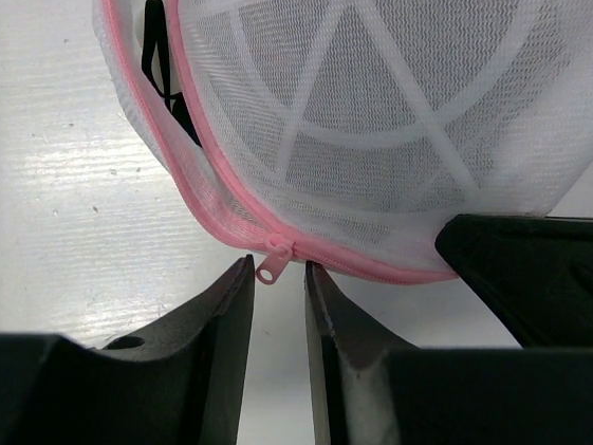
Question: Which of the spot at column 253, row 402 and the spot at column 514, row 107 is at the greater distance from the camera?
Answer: the spot at column 253, row 402

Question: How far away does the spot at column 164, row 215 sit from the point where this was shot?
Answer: 24.6 cm

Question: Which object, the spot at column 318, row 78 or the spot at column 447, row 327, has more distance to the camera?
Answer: the spot at column 447, row 327

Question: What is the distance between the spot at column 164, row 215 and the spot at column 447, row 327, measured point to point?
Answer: 19.1 cm

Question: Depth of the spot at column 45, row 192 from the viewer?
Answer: 23.8 cm

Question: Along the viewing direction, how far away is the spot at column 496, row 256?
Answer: 11.6 cm

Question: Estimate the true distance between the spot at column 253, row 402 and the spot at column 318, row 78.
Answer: 20.6 cm

